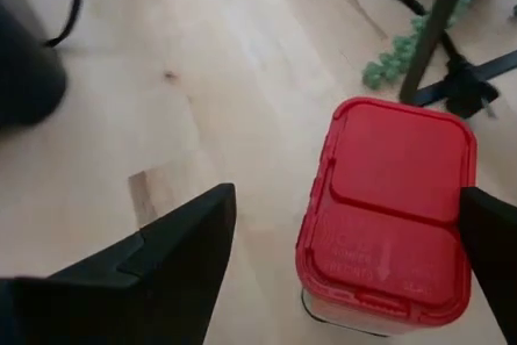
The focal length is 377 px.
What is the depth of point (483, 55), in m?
0.24
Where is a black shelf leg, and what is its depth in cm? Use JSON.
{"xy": [439, 33], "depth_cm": 17.1}
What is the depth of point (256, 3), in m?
0.26
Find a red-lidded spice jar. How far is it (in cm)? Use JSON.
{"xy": [387, 206], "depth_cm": 10.2}
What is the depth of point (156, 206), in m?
0.19
